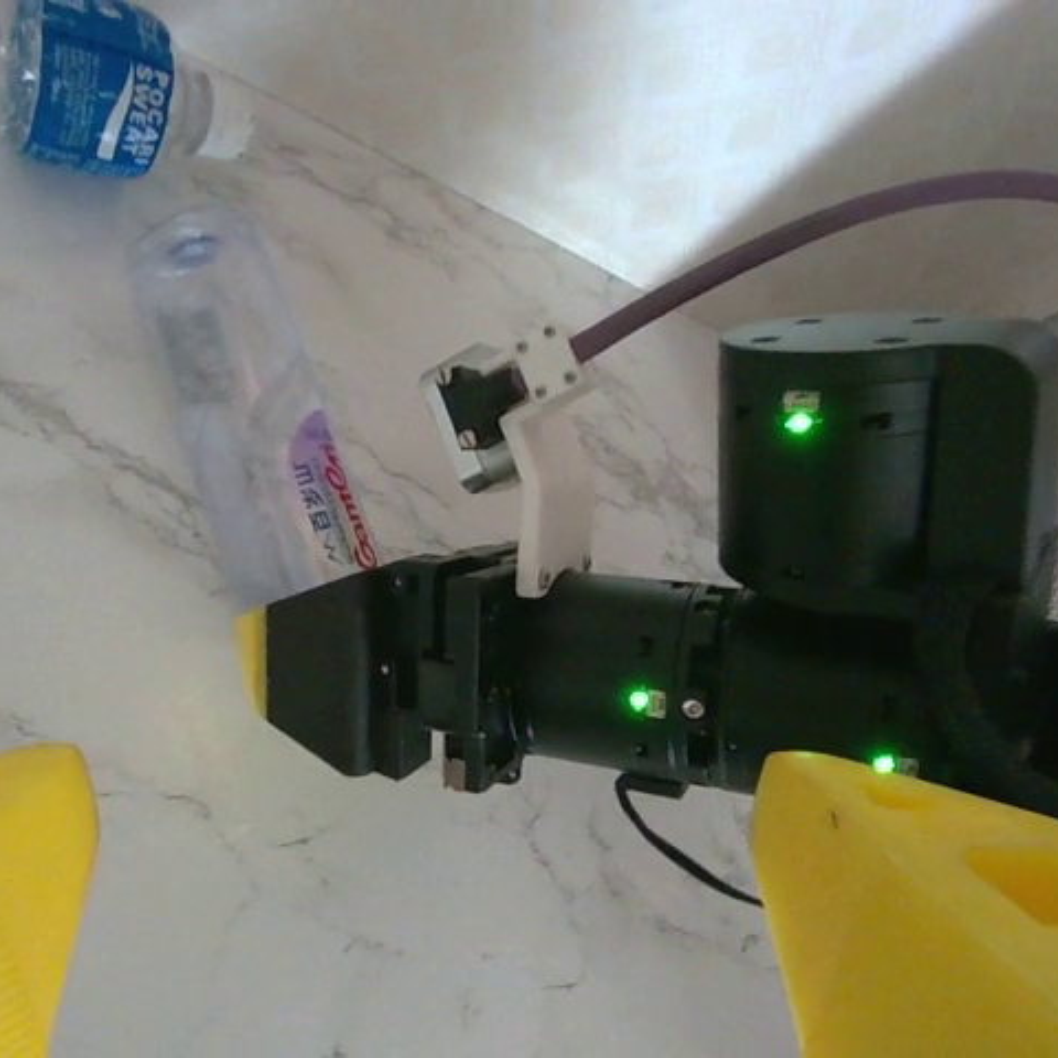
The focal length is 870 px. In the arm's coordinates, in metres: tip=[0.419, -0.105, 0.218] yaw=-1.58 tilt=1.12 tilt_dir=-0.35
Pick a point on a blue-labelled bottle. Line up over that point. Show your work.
Blue-labelled bottle: pixel (78, 87)
Going straight down, the gripper lands at: (19, 905)
Offset right in the image ≈ -0.050 m (measured in the arm's xy plane; from this camera angle, the point appears right of the landing spot)
Offset up in the image ≈ 0.263 m
Image right, in the arm's axes = (cos(yaw), sin(yaw)) = (cos(-1.58), sin(-1.58)) = (-0.009, -1.000)
Image up, in the arm's axes = (-sin(yaw), cos(yaw)) = (1.000, -0.009)
Move = offset right × image right + offset up × image up = -0.050 × (-0.009, -1.000) + 0.263 × (1.000, -0.009) = (0.263, 0.048) m
New position = tip + move = (0.419, -0.105) + (0.263, 0.048) = (0.682, -0.057) m
Length of the move = √(0.263² + 0.048²) = 0.267 m
Lined up before the move (within 0.02 m)? 0.267 ≥ 0.02, so no
